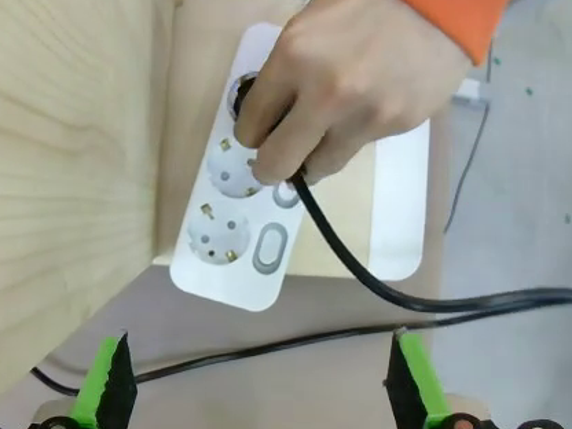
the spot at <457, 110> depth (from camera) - 137.5 centimeters
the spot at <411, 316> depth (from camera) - 40.9 centimeters
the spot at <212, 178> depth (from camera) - 30.2 centimeters
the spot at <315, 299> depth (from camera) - 39.8 centimeters
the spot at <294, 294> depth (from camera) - 39.6 centimeters
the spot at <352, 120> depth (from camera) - 20.4 centimeters
